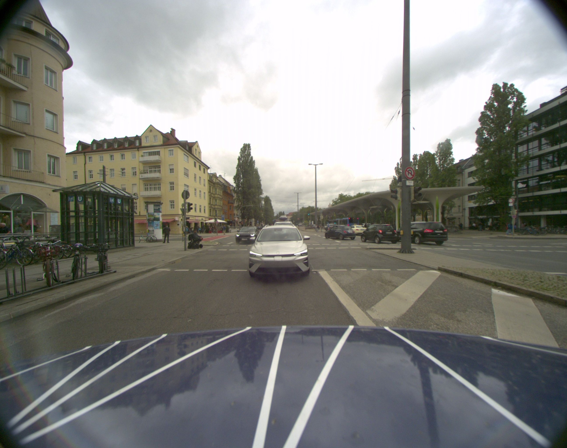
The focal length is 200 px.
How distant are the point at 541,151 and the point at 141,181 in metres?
74.6

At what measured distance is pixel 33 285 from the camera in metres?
5.82

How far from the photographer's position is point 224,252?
12.7 metres

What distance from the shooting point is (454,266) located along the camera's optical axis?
7085 millimetres

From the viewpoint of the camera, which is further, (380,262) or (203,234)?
(203,234)

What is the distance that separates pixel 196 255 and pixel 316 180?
3534 centimetres

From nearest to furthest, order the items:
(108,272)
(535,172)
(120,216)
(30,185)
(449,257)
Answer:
(108,272)
(449,257)
(120,216)
(30,185)
(535,172)

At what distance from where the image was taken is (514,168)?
34839mm

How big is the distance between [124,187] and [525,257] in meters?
56.1

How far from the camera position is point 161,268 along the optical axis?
814 cm

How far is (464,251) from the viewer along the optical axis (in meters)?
11.6

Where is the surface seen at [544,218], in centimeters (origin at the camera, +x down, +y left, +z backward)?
(-142, -4703, -3603)

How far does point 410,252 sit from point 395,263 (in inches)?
127

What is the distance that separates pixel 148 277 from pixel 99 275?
1260 millimetres

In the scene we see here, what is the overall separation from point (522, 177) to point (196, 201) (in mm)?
67023

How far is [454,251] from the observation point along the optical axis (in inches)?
450

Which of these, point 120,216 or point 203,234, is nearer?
point 120,216

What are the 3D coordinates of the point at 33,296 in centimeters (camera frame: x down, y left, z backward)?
(163, 586, -465)

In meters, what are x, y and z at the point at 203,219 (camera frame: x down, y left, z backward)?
(-1.51, 19.75, -48.40)

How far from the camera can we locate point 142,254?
1196cm

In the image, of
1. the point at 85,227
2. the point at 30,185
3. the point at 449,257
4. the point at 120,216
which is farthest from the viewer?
the point at 30,185

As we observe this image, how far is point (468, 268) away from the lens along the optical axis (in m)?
6.85

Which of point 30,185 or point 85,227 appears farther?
point 30,185
